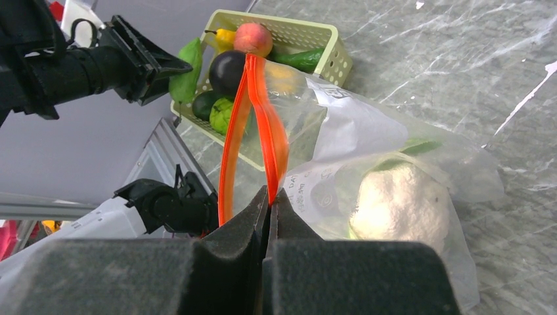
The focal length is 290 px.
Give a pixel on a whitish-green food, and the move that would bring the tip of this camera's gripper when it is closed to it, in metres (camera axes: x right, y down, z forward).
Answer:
[401,210], offset (0.107, 0.028, 0.096)

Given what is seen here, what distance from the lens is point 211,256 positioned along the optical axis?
0.130 ft

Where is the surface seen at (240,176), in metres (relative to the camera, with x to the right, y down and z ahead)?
(-0.077, 0.036, 0.512)

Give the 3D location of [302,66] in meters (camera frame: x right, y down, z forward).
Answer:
(0.030, -0.142, 0.450)

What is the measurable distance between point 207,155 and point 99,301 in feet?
1.863

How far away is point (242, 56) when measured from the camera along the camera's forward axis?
0.421 meters

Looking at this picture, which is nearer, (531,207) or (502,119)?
(531,207)

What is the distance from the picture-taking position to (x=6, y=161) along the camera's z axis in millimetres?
564

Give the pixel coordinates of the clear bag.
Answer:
[368, 138]

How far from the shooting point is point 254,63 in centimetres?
18.0

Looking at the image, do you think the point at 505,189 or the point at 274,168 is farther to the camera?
the point at 505,189

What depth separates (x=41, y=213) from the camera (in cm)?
63.3

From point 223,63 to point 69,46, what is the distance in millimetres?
211

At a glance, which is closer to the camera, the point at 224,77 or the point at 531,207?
the point at 531,207

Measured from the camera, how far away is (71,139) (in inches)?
24.08

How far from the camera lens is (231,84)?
1.386ft

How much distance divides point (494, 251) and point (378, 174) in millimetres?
156

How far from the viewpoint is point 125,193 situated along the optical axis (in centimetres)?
43.2

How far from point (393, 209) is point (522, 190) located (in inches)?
6.04
